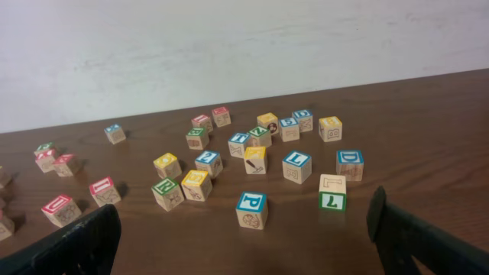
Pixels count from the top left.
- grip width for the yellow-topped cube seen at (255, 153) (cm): 3
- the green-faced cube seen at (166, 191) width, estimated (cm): 4
